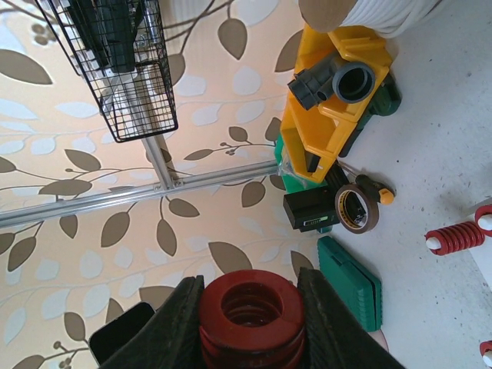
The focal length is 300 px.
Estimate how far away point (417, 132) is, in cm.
42.3
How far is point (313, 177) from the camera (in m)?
0.72
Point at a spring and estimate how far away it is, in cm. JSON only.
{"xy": [462, 236], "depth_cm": 33.3}
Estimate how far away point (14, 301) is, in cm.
77.5
